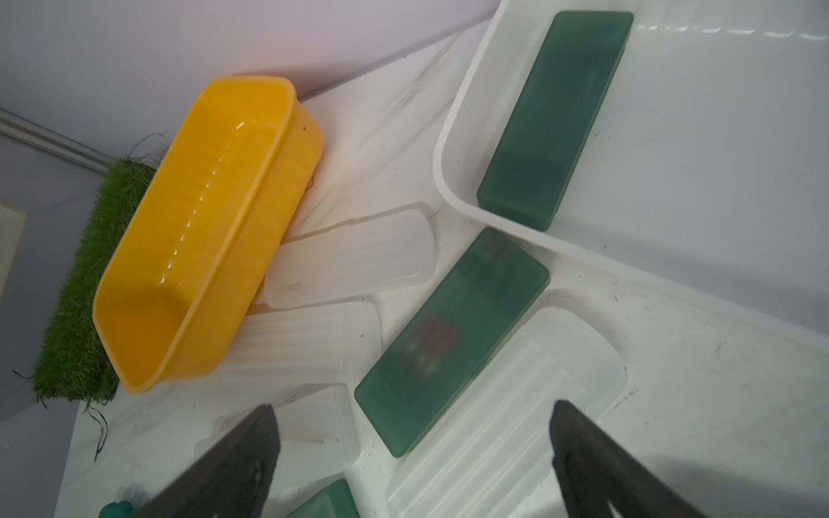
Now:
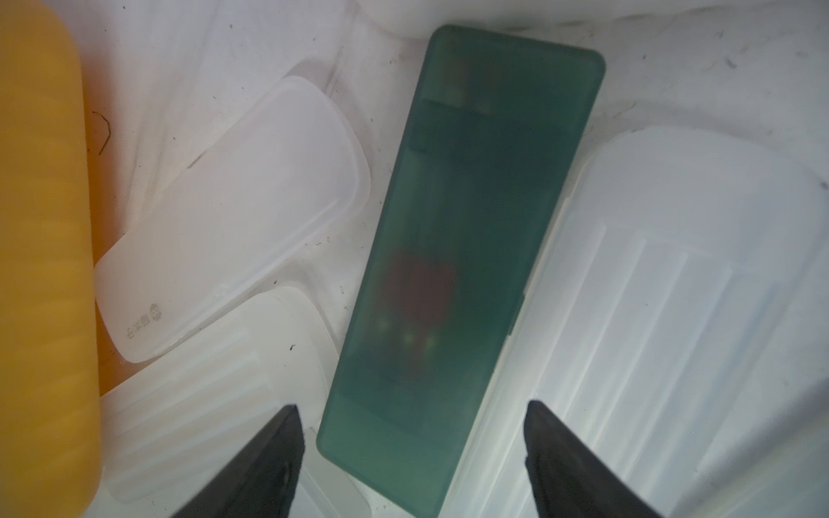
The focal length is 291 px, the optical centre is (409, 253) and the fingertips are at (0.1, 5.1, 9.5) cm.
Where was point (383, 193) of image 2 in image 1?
[438, 281]
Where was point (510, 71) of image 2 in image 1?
[512, 259]
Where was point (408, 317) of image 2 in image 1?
[426, 348]
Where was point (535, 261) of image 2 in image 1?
[495, 345]
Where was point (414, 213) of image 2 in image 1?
[448, 299]
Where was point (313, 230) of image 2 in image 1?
[397, 284]
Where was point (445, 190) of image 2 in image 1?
[466, 295]
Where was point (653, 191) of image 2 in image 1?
[561, 338]
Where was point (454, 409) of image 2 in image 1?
[431, 401]
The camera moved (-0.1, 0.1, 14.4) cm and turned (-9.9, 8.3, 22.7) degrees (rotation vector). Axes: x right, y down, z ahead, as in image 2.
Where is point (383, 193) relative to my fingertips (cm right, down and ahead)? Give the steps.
Match in image 1: (438, 281)
Lens distortion: small, but non-square pixels can throw off triangulation
Depth ≈ 15.6 cm
Right of the camera ≈ -1.4 cm
Down from the camera ≈ -3.0 cm
Offset = (right, down, depth) - fingertips = (-1.4, -3.0, 15.6) - (0.1, 5.1, 9.5) = (-1.5, -8.1, 6.1) cm
Would closing now pinch that exact spot? no
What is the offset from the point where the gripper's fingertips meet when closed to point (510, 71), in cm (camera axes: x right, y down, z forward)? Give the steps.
Match in image 1: (512, 259)
Lens distortion: small, but non-square pixels can throw off triangulation
Depth ≈ 11.8 cm
Right of the camera ≈ 4.1 cm
Down from the camera ≈ -6.9 cm
Offset = (right, down, depth) - fingertips = (4.1, -6.9, 11.8) - (0.1, 5.1, 9.5) = (4.0, -12.0, 2.3) cm
Would closing now pinch that exact spot? no
